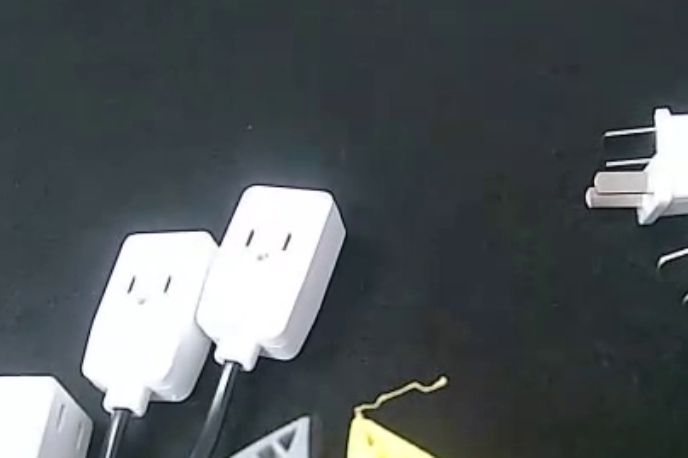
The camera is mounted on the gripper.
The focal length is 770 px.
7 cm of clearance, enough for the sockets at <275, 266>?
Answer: yes
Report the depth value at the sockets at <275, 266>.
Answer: It's roughly 23.4 cm from the lens.
